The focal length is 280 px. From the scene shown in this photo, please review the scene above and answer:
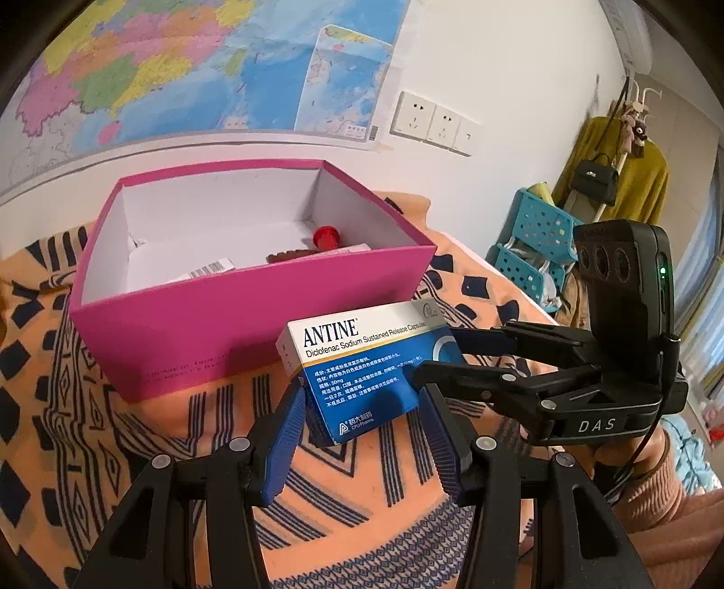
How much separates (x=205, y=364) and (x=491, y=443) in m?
0.19

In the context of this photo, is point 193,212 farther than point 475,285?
No

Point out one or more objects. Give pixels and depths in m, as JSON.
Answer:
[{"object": "pink box", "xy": [253, 317], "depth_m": 0.181}, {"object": "medicine box", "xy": [362, 367], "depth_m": 0.132}]

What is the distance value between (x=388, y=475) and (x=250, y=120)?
1.435 feet

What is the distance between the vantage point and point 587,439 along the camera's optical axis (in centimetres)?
8.6

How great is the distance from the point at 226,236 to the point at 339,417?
0.33 m

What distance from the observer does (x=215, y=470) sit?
0.06 meters

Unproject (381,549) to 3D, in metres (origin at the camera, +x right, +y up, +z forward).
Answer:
(0.012, -0.154, 0.139)

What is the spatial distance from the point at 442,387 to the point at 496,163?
0.73 metres

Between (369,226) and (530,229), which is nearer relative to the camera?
(369,226)

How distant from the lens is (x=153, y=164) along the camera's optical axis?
9.79 inches

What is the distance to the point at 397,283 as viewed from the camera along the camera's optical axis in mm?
253

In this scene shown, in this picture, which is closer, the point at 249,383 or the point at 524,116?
the point at 249,383

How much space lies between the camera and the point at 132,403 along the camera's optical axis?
0.524 feet

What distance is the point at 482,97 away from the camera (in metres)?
0.43

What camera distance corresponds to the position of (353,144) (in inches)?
15.70

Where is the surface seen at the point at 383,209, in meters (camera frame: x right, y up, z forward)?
(0.021, 0.120, 0.289)

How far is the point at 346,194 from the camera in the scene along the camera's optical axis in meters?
0.33
